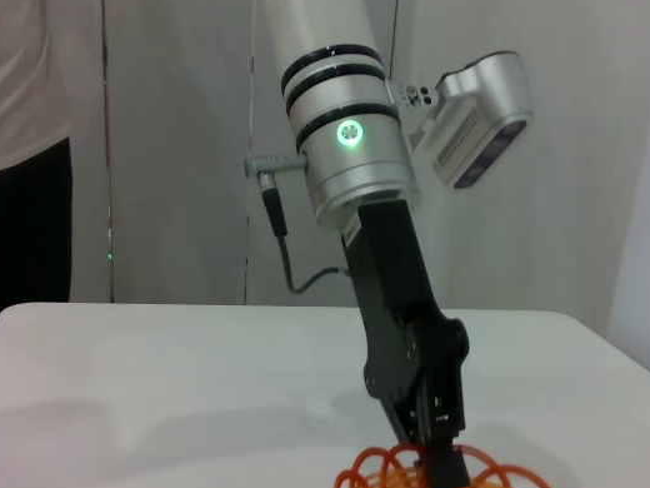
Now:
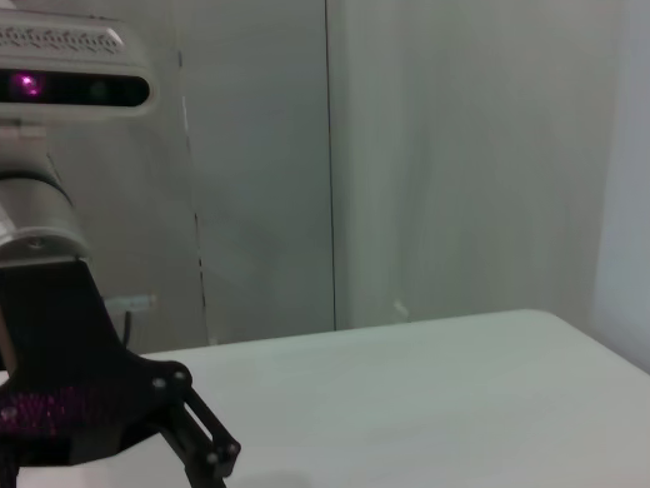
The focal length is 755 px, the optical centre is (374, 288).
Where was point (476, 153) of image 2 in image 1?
[519, 171]
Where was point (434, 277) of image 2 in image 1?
[466, 286]
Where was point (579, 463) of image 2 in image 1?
[575, 430]
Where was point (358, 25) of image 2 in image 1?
[421, 48]
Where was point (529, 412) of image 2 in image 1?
[537, 387]
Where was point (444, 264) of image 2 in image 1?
[477, 274]
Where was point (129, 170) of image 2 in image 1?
[193, 160]
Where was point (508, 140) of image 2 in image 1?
[548, 161]
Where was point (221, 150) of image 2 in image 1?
[280, 151]
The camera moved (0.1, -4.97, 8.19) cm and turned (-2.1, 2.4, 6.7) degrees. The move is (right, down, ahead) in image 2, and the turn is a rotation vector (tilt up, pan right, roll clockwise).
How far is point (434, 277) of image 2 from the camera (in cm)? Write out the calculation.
Match in image 1: (466, 286)
Lens distortion: small
Corrected for the turn = (466, 286) rotated by (2.1, -2.4, -6.7) degrees = (432, 250)
Shift in y = 250 - 277 = -27 px
Pixels from centre = 250 - 288 = -38 px
Depth = (focal length × move down - pixels from centre × move ahead) / shift = (755 × (-4.97) - (-38) × 8.19) / (-27) = (-3752.35 - (-311.22)) / (-27) = -3441.13 / (-27) = 127.4 cm
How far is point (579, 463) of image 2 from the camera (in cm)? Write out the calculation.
Match in image 1: (575, 430)
Lens distortion: small
Corrected for the turn = (575, 430) rotated by (2.1, -2.4, -6.7) degrees = (554, 378)
Shift in y = 378 - 463 = -85 px
Pixels from centre = 378 - 288 = 90 px
Depth = (focal length × move down - pixels from centre × move ahead) / shift = (755 × (-4.97) - 90 × 8.19) / (-85) = (-3752.35 - 737.1) / (-85) = -4489.45 / (-85) = 52.8 cm
